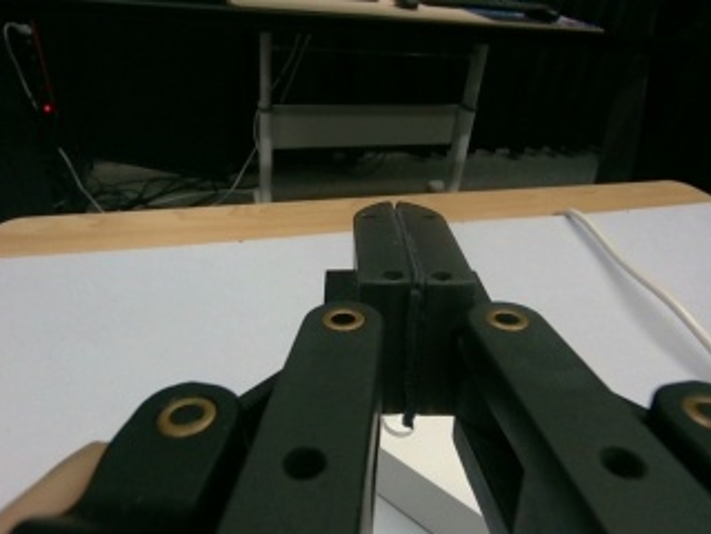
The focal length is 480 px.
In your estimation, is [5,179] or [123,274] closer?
[123,274]

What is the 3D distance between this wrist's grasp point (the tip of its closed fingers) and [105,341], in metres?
0.243

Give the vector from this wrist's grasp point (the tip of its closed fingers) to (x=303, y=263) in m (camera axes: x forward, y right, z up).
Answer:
(0.266, -0.052, 0.005)

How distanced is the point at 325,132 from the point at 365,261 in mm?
1881

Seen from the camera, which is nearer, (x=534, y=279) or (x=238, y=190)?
(x=534, y=279)

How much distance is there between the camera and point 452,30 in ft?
3.948

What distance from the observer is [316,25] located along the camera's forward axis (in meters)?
1.114

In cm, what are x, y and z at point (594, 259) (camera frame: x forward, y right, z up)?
(42.0, 20.9, 0.7)

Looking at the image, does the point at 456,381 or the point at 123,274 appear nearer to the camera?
the point at 456,381

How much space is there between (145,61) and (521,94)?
6.025ft

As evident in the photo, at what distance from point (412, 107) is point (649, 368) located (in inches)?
68.78

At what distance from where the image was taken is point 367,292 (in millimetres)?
83

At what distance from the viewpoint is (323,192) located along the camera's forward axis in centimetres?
201.5

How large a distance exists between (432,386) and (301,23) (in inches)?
46.32

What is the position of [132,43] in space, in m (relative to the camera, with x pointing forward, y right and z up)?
(1.691, -0.784, 0.785)

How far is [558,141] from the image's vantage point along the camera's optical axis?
2752mm

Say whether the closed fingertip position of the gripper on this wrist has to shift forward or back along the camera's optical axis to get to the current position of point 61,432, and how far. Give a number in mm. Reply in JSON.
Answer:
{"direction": "forward", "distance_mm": 122}

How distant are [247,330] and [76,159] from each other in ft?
6.124

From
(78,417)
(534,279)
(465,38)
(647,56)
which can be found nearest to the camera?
(78,417)

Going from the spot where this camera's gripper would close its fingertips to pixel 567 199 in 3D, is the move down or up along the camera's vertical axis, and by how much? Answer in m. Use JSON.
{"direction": "up", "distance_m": 0.082}

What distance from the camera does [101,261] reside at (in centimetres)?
35.8

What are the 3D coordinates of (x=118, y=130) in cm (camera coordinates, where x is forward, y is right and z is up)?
(184.0, -90.2, 52.2)

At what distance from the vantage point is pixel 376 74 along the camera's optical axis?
2.086m

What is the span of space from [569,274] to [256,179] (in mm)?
1733

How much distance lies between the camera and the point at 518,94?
2.546 m

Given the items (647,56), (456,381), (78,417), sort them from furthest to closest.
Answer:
(647,56), (78,417), (456,381)

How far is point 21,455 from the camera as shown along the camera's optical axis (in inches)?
8.74
